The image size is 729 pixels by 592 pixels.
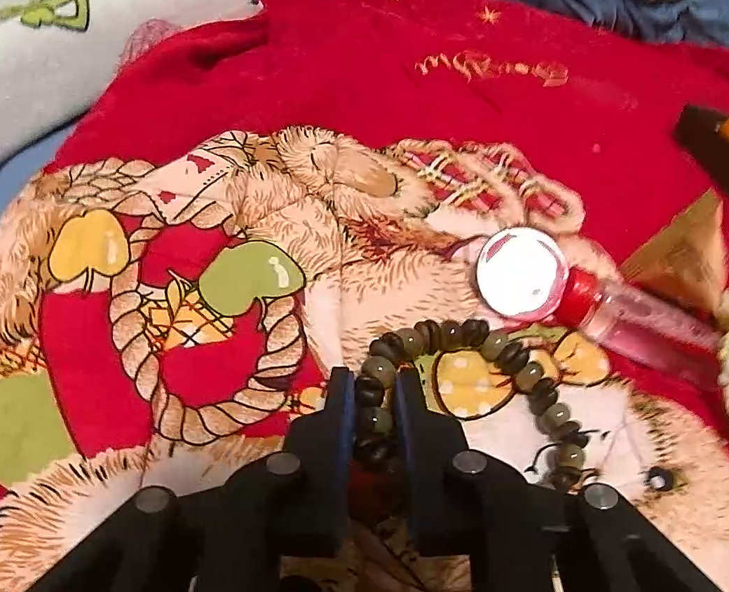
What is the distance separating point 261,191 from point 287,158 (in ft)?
0.10

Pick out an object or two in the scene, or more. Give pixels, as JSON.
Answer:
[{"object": "dark bead bracelet", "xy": [509, 355]}]

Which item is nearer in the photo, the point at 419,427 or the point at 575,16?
the point at 419,427

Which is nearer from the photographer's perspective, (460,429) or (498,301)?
(460,429)

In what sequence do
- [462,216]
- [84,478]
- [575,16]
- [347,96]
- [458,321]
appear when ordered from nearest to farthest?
[84,478] < [458,321] < [462,216] < [347,96] < [575,16]

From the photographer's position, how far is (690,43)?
48.4cm

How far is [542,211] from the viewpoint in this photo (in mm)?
204

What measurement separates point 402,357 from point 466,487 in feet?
0.21

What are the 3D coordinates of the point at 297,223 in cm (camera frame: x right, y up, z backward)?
(-2.8, 3.0, -17.5)

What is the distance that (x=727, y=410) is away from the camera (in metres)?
0.12

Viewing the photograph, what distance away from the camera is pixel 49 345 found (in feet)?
0.36

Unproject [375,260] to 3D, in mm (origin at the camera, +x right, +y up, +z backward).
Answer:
(4, 14, -168)

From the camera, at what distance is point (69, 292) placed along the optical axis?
0.12m

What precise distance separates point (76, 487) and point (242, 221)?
0.12m

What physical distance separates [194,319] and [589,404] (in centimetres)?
14.2

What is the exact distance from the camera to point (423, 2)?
0.46m

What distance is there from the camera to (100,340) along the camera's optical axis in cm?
12.0

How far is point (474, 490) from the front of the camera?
0.07 metres
